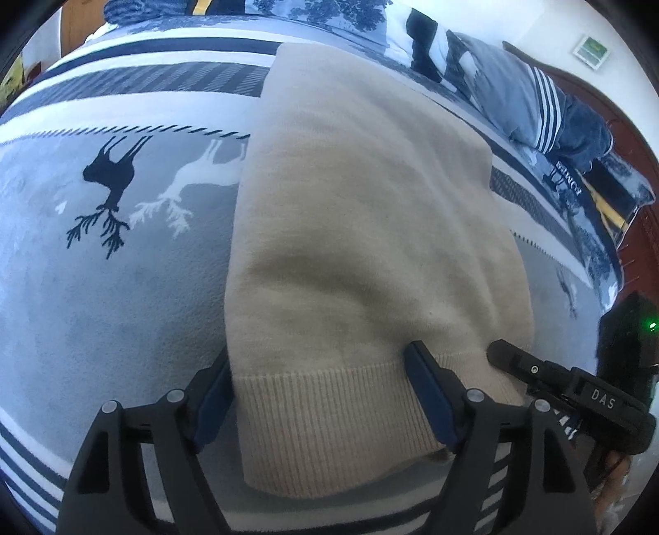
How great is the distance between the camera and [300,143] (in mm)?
117

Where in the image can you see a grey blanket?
(102, 295)

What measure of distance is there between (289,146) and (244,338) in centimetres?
9.3

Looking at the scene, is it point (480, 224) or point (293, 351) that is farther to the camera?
point (480, 224)

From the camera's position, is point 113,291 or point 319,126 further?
point 319,126

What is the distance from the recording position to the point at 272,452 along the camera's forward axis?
8.1cm

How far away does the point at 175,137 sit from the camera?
146 millimetres

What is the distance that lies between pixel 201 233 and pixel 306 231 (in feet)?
0.208

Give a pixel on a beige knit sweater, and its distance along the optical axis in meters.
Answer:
(362,215), 0.119 meters

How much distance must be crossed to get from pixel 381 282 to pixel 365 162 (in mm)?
67

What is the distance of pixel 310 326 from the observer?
0.331 ft

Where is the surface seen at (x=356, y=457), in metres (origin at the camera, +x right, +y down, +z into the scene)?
(0.013, 0.079, 0.089)

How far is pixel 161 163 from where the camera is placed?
5.24 inches

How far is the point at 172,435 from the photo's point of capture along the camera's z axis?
5.0 centimetres

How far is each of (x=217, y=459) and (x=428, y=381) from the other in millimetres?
99

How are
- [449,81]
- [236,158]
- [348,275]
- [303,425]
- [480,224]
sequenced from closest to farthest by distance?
[303,425], [348,275], [236,158], [480,224], [449,81]

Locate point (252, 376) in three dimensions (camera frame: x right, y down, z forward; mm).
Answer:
(-28, 38, 88)

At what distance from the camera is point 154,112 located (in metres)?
0.154

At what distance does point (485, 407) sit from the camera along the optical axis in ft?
0.200
